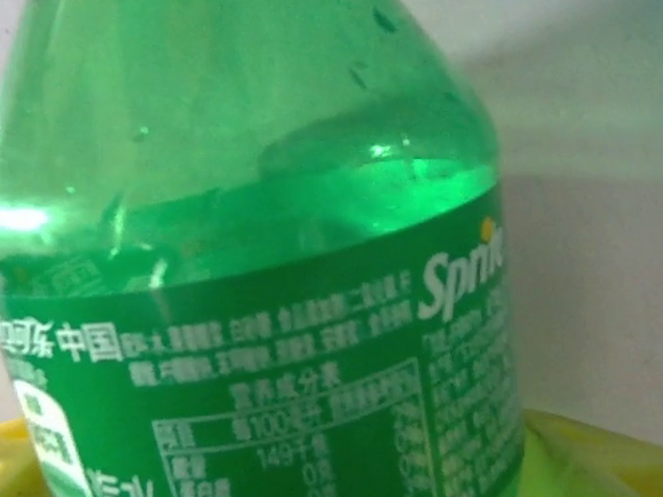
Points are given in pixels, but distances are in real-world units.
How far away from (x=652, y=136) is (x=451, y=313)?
0.05m

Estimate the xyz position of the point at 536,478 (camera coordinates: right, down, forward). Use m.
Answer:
(0.030, 0.034, 0.080)

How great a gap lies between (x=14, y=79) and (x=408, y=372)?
0.284 ft

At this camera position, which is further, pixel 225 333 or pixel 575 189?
pixel 575 189

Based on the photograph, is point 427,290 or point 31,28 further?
point 31,28

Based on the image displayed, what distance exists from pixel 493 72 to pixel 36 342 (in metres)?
0.08

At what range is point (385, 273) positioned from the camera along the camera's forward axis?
0.192 feet

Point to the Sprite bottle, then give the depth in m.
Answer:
[246,259], 0.055 m

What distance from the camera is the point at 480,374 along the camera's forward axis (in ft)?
0.22

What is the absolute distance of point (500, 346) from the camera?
7.2 centimetres

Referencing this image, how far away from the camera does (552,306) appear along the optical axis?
0.325ft

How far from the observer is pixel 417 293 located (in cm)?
6.0

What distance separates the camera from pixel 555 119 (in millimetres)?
90

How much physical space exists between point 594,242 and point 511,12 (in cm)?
4.2

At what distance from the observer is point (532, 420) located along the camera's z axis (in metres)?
0.09

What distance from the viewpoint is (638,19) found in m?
0.09

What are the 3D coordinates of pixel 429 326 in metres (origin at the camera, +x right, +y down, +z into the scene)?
(0.011, 0.009, 0.062)
